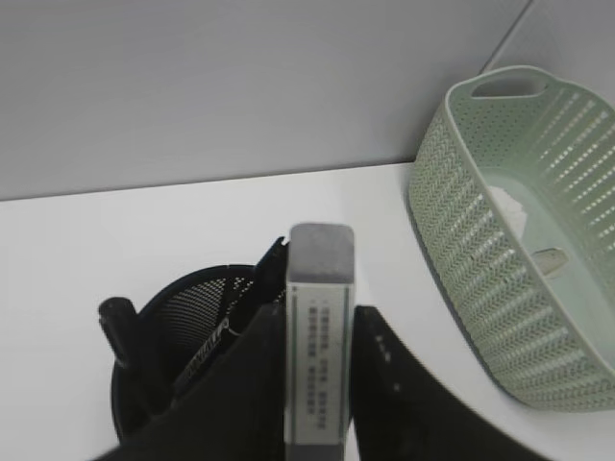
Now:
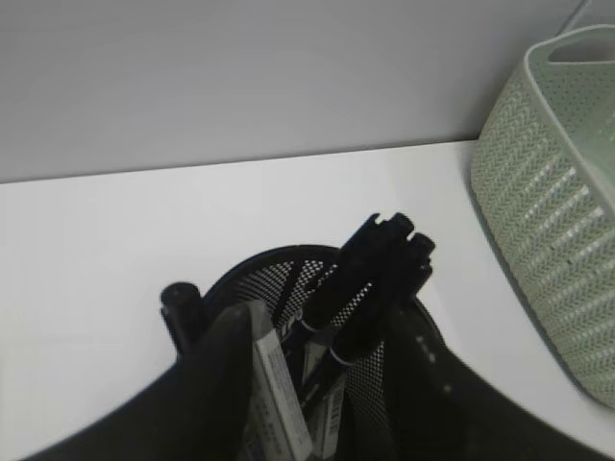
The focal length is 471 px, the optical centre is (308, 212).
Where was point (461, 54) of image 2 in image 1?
[393, 89]
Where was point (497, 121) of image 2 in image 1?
[426, 148]
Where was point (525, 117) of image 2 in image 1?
[445, 148]
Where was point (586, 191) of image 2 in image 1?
[491, 214]
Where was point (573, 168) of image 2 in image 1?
[481, 194]
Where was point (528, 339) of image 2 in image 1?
[454, 342]
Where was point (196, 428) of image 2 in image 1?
on the gripper
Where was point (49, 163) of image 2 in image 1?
[17, 187]
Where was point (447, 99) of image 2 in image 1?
[385, 127]
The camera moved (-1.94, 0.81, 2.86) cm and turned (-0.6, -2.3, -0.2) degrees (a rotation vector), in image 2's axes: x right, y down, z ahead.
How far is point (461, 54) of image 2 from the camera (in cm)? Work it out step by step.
In image 1: (393, 89)
Lens distortion: small
Without the rotation = (393, 89) rotated by (0.6, 2.3, 0.2) degrees = (413, 83)
Disparity in x = 413 - 461 = -48 px
Pixels from centre = 413 - 308 = 105 px
Depth = (focal length · move right - pixels from centre · move ahead) / disparity = (471 · (-1.94) - 105 · 2.86) / (-48) = (-913.74 - 300.3) / (-48) = -1214.04 / (-48) = 25.3 cm
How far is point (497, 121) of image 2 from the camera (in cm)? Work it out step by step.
In image 1: (426, 148)
Lens distortion: small
Without the rotation = (426, 148) rotated by (0.6, 2.3, 0.2) degrees = (447, 143)
Disparity in x = 447 - 497 = -50 px
Pixels from centre = 447 - 308 = 139 px
Depth = (focal length · move right - pixels from centre · move ahead) / disparity = (471 · (-1.94) - 139 · 2.86) / (-50) = (-913.74 - 397.54) / (-50) = -1311.28 / (-50) = 26.2 cm
